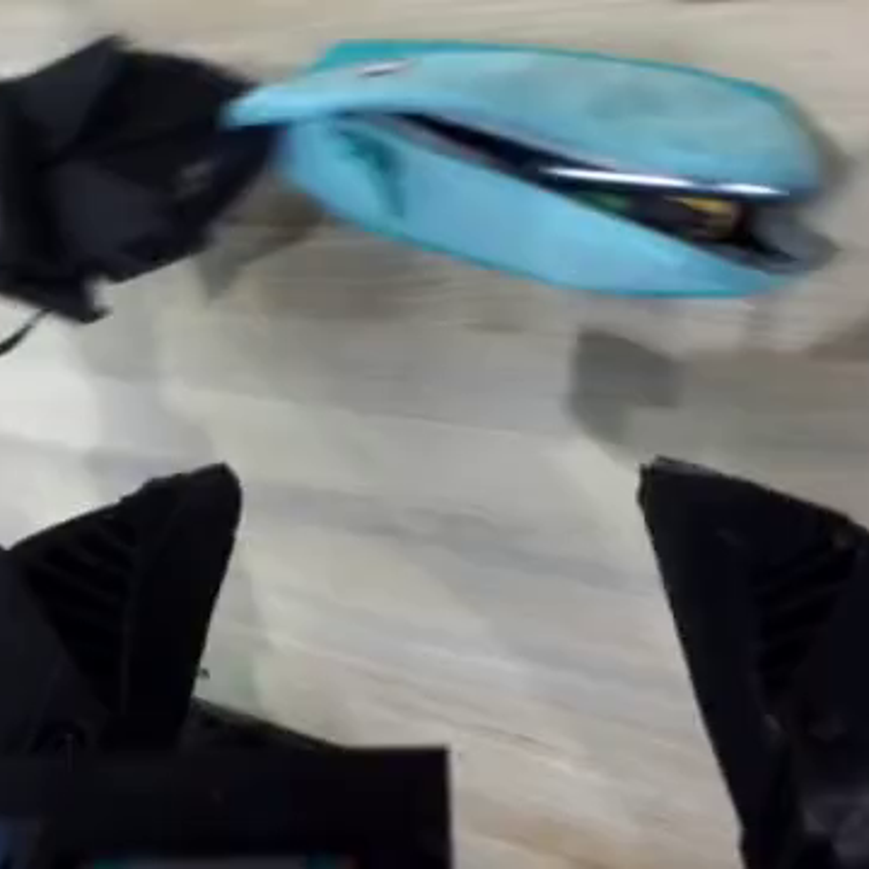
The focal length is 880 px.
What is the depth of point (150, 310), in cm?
49.7
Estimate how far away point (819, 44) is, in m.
0.328
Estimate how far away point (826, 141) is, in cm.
33.3
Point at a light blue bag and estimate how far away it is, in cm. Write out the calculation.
Location: (392, 109)
Edges: (515, 272), (545, 49)
Size in the image = √((545 - 515)² + (272 - 49)²) = 225 px
Real size ≈ 8.1 cm
Depth = focal length · real size / size in the image = 880 · 8.1 / 225 = 31.7 cm
